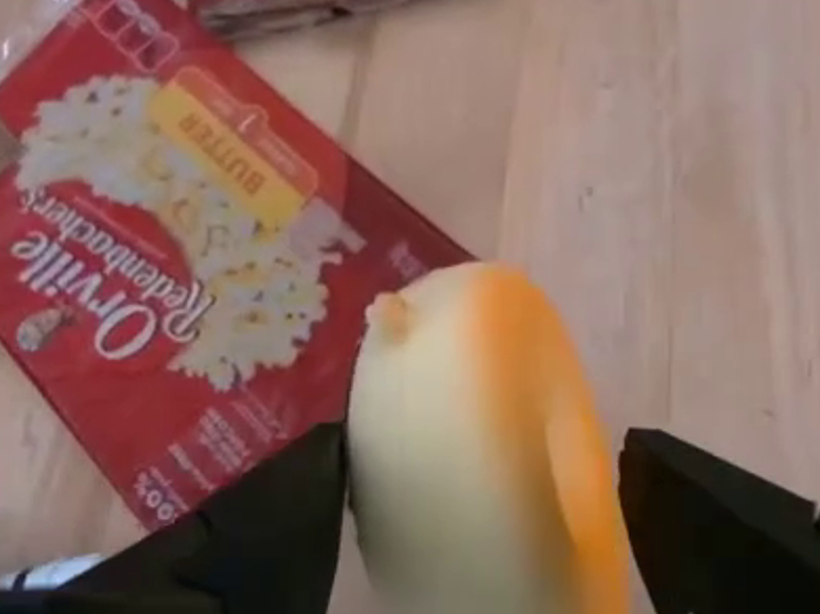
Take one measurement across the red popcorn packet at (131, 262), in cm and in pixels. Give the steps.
Actual size ≈ 10.1 cm
Opposite edges: (21, 365), (296, 111)
Size in the image = √((296 - 21)² + (365 - 111)²) = 374 px
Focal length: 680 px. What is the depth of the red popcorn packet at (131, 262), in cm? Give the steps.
Distance = focal length × actual size / size in the image = 680 × 10.1 / 374 = 18.4 cm
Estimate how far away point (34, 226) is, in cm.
19.2
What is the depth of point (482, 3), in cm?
21.4
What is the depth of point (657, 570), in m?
0.09
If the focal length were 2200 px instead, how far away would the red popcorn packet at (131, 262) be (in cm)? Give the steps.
Distance = focal length × actual size / size in the image = 2200 × 10.1 / 374 = 59.4 cm
